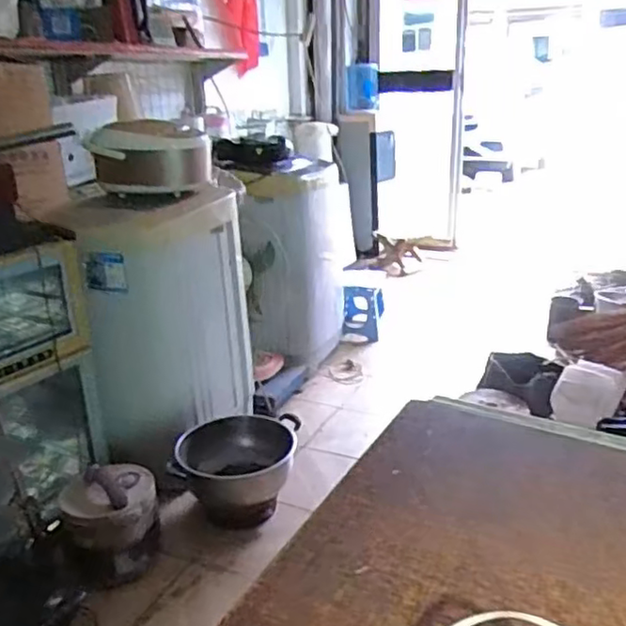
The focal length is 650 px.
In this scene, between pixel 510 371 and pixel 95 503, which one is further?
pixel 510 371

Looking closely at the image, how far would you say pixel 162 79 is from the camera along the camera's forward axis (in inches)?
104.59

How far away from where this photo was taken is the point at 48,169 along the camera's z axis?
1845mm

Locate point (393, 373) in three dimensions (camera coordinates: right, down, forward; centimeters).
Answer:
(32.7, 24.7, 266.3)

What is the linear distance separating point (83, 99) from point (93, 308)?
3.184 ft

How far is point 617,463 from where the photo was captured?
0.58 metres

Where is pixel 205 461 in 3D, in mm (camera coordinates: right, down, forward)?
(-289, 398, 1759)

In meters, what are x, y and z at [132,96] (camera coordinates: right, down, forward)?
(-0.667, -0.799, 2.414)

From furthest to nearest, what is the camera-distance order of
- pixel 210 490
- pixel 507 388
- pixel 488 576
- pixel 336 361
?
pixel 336 361 → pixel 507 388 → pixel 210 490 → pixel 488 576

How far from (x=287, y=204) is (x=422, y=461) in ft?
5.83

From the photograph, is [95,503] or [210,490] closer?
[95,503]

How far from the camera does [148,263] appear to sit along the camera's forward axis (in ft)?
5.60

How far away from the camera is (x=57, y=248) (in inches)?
60.11

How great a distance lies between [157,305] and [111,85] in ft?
3.30

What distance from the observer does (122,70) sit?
93.86 inches

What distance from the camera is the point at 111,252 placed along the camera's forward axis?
1.64 m

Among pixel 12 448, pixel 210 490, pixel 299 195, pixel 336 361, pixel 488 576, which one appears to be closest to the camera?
pixel 488 576

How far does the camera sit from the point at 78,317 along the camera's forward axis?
1607 millimetres

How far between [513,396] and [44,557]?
140.1cm

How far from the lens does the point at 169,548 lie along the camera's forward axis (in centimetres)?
161.9

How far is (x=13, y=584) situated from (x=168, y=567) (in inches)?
13.45

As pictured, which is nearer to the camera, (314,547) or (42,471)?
(314,547)

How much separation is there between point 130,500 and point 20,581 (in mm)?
275
